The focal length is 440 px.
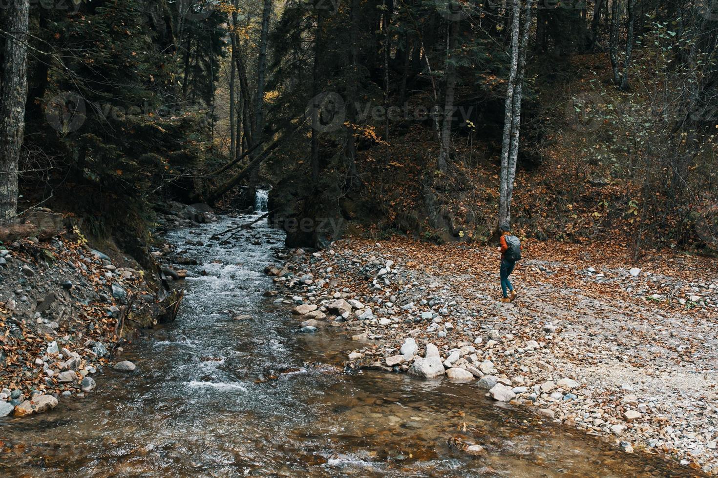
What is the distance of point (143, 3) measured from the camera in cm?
1450

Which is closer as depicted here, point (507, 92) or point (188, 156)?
point (188, 156)

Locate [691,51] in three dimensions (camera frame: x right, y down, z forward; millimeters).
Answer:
(10498, -5932, 13938)

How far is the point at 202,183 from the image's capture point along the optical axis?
2555cm

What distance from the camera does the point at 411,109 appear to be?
69.1 ft

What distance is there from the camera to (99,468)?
476cm

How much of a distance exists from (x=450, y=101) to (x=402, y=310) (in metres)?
9.82

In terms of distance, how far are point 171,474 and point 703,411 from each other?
23.0 feet

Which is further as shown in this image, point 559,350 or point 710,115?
point 710,115

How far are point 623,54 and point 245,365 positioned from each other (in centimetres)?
2752

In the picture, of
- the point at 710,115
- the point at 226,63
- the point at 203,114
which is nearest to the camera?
the point at 203,114

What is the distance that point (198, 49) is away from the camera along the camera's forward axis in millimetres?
31141

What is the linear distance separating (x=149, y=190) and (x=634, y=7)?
982 inches

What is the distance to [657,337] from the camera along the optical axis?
28.7 ft

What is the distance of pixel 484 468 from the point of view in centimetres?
522

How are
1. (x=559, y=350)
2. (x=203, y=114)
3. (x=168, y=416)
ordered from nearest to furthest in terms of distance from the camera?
(x=168, y=416)
(x=559, y=350)
(x=203, y=114)

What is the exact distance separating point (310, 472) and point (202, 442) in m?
1.47

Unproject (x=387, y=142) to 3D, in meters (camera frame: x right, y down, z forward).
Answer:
(1.21, -4.07, 18.62)

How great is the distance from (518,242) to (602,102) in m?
13.9

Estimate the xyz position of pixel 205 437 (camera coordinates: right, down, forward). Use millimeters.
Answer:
(-1947, 2530, 5609)

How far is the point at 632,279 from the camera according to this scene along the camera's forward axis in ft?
38.6

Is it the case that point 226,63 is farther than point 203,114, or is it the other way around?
point 226,63

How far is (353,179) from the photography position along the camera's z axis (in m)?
18.2
